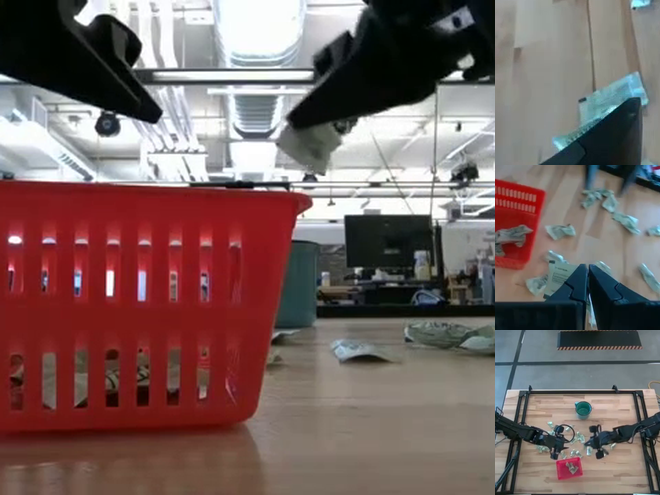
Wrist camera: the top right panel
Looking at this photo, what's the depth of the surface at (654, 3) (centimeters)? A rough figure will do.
31 cm
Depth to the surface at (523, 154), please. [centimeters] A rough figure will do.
31 cm
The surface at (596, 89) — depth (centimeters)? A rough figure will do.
30 cm
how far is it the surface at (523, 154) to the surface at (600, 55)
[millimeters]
109 mm
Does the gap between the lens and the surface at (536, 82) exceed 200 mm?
Yes
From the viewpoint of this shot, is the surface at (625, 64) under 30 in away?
Yes
